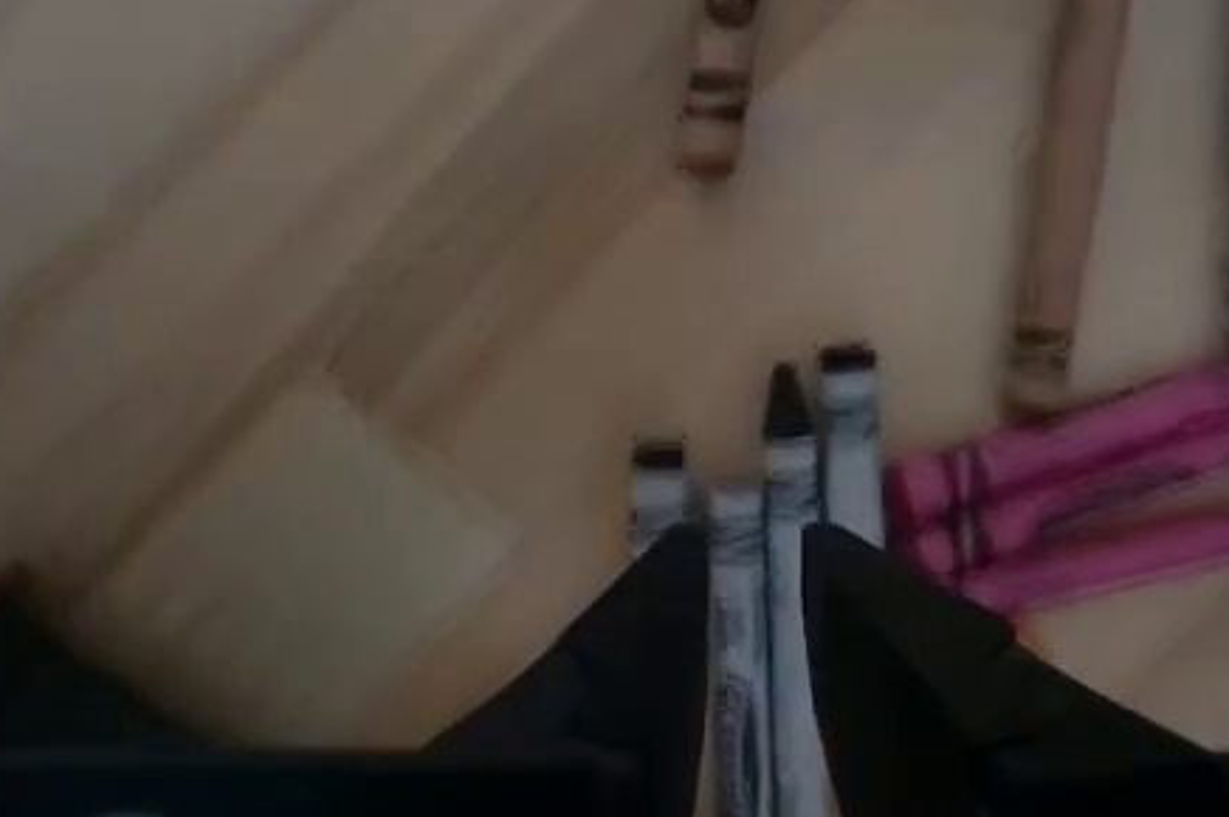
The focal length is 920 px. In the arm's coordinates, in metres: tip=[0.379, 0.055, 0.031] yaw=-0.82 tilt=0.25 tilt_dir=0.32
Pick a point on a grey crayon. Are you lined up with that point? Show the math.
Grey crayon: at (756, 638)
Spot straight below the gripper: (736, 516)
Gap right in the image ≈ 0.004 m
Gap up in the image ≈ -0.020 m
Image right, in the arm's axes = (cos(yaw), sin(yaw)) = (cos(-0.82), sin(-0.82)) = (0.682, -0.731)
Image up, in the arm's axes = (-sin(yaw), cos(yaw)) = (0.731, 0.682)
Move = gap right · image right + gap up · image up = 0.004 · (0.682, -0.731) + (-0.020) · (0.731, 0.682) = (-0.012, -0.017) m
New position = tip + move = (0.379, 0.055) + (-0.012, -0.017) = (0.367, 0.038) m
Distance to move = √((-0.012)² + (-0.017)²) = 0.021 m
Lined up (within 0.02 m)? 0.021 ≥ 0.02, so no
